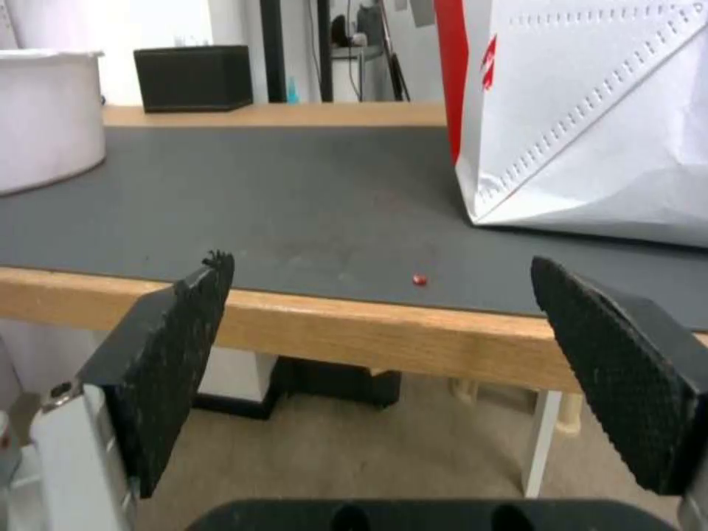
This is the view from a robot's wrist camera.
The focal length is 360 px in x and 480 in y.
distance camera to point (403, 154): 43.7 centimetres.
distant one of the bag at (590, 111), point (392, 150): Point (392, 150).
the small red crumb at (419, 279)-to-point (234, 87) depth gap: 54.7 centimetres.
